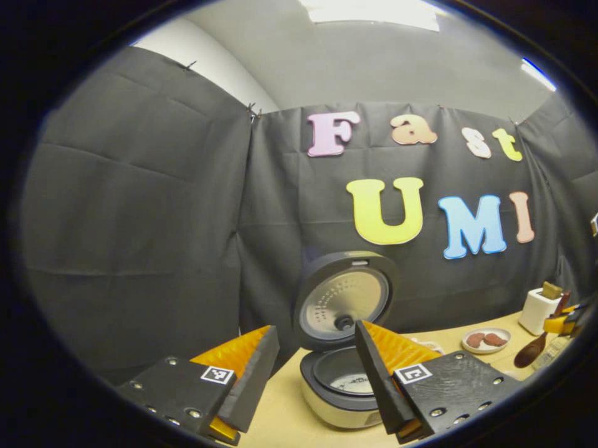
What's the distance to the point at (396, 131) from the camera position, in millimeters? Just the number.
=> 880
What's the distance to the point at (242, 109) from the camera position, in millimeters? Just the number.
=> 1074
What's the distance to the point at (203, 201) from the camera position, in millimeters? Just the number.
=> 806
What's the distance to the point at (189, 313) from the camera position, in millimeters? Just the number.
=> 630
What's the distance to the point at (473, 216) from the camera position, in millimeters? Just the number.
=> 677
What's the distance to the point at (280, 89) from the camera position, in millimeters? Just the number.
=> 2348
